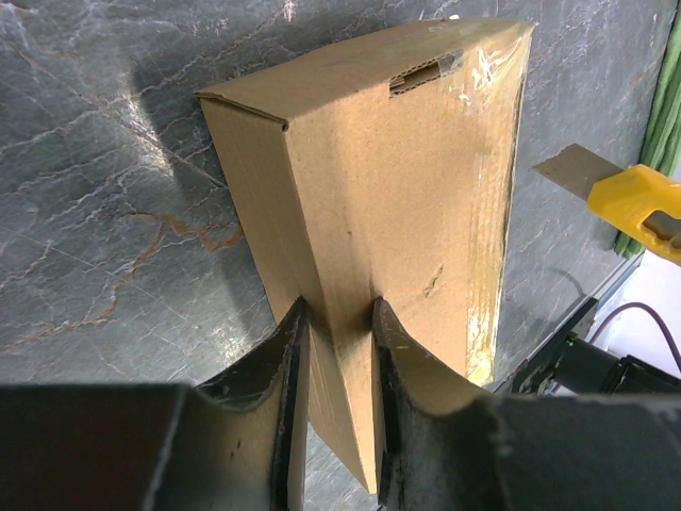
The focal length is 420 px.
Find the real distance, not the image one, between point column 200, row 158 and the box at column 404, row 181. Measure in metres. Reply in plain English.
Straight-line distance, point column 200, row 158 to the box at column 404, row 181: 0.065 m.
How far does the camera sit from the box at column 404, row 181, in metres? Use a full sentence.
The camera is separated from the box at column 404, row 181 by 0.120 m.
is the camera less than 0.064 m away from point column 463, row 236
no
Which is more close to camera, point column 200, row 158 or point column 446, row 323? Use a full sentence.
Of point column 446, row 323 and point column 200, row 158, the one nearer the lens is point column 200, row 158.
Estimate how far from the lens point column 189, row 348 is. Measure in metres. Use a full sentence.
Point column 189, row 348 lies at roughly 0.157 m from the camera.
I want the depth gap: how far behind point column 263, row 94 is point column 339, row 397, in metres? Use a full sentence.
The distance from the camera to point column 339, row 397 minus the distance to point column 263, row 94 comes out to 0.042 m.
